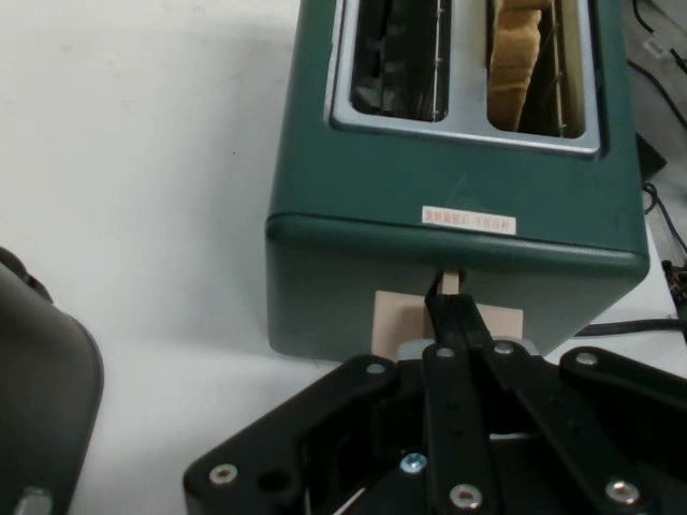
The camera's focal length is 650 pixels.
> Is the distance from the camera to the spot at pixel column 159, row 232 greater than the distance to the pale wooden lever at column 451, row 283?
Yes.
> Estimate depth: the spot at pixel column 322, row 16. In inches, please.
Around 10.0 inches.
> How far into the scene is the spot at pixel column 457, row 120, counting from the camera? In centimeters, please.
Around 23.9 centimeters.
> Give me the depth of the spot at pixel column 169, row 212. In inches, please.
Around 15.6 inches.
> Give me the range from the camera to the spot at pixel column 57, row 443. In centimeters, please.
Around 29.7 centimeters.
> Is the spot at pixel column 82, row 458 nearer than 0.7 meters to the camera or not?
Yes.
